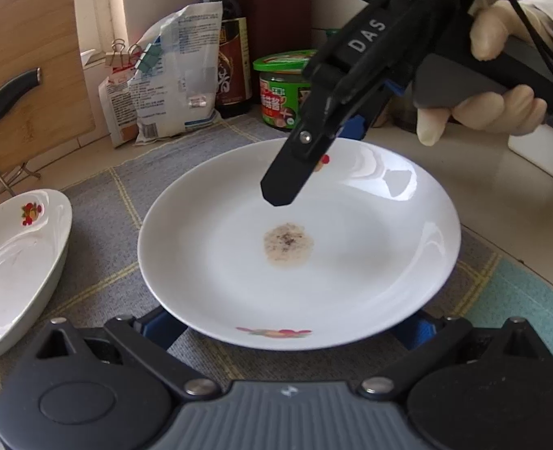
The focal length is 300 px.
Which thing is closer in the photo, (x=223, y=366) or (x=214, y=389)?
(x=214, y=389)

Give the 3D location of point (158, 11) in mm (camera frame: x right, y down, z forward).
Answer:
(-168, -296, 318)

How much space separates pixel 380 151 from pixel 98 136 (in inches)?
14.88

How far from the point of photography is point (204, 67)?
0.984 ft

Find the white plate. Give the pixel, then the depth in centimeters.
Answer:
(352, 261), 16.5 centimeters

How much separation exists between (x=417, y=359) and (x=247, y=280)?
104 millimetres

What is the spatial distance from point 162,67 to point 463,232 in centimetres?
33.6

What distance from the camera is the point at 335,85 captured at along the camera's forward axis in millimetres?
95

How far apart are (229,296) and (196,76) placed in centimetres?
26.4

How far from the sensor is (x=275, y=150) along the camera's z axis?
0.719 ft

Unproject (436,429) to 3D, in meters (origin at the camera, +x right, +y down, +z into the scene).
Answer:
(0.030, 0.039, 0.041)

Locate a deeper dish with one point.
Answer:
[7,269]

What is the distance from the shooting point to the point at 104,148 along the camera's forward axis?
34.0 cm

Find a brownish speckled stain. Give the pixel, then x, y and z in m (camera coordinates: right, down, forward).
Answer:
[288,243], at (0.007, 0.011, 0.179)

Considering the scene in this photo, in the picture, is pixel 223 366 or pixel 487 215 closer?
pixel 223 366

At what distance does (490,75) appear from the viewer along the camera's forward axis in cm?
12.3

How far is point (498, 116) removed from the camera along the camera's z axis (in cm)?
12.9

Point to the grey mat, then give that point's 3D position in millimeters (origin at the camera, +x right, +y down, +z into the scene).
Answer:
(101, 217), at (-150, -7, 227)

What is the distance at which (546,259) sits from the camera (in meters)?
0.16

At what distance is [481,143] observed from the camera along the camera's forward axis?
0.30m

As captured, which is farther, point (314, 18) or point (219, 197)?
point (314, 18)
